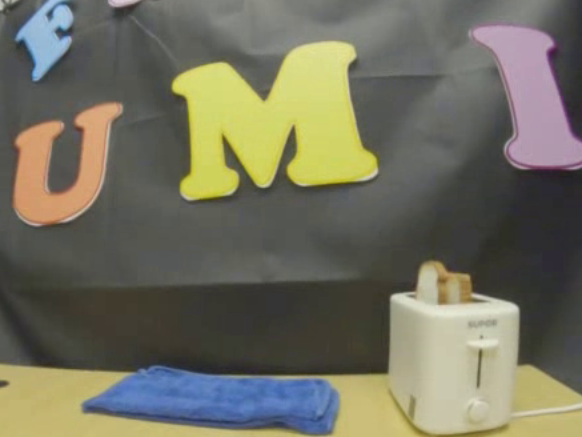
<question>pixel (87,408) further than 40 cm from cam</question>
<answer>yes</answer>
<question>What depth would a depth sensor at the camera report for pixel (344,143)? [cm] No need to be exact.</question>
<answer>around 80 cm</answer>
<question>Quick one: depth of pixel (23,132)? [cm] No need to be exact.</question>
<answer>around 110 cm</answer>
<question>How far off is pixel (87,408) from pixel (344,143)? [cm] No need to be exact.</question>
<answer>around 66 cm</answer>
<question>What distance is pixel (365,428) from the camera at? [cm] No need to be exact.</question>
<answer>around 48 cm</answer>
<question>Compute the norm of the vector from pixel (23,132) to pixel (209,203). [cm] No need to be exact.</question>
<answer>around 70 cm</answer>
<question>Identify whichever of pixel (123,259) and pixel (520,152) lies farther from the camera.</question>
<answer>pixel (123,259)</answer>
